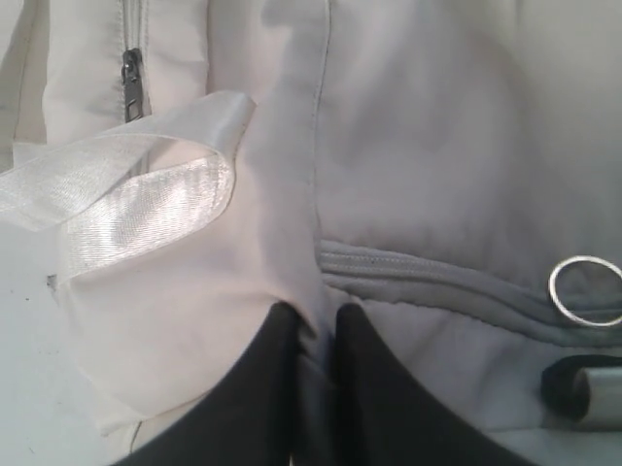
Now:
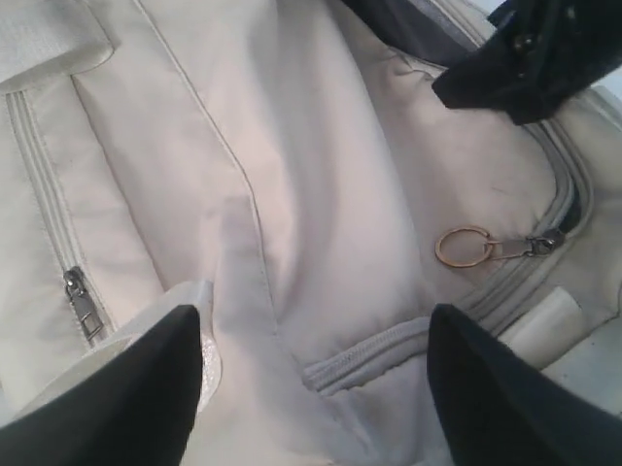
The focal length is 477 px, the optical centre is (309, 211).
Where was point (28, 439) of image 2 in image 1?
on the gripper
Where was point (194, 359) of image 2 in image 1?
on the gripper
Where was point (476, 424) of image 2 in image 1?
on the gripper
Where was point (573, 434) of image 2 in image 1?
on the gripper
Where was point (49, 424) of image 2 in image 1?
on the gripper
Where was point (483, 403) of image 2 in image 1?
on the gripper
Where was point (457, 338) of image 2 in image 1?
on the gripper
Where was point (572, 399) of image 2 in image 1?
on the gripper
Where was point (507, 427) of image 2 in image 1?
on the gripper
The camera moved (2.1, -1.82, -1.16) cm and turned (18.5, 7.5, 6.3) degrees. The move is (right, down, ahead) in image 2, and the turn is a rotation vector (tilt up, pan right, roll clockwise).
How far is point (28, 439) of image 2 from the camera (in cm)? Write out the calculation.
Match in image 1: it moves with the camera, so can't triangulate
Estimated depth ≈ 6.5 cm
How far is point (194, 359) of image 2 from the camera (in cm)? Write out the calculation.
Match in image 1: it moves with the camera, so can't triangulate
Estimated depth ≈ 11.2 cm
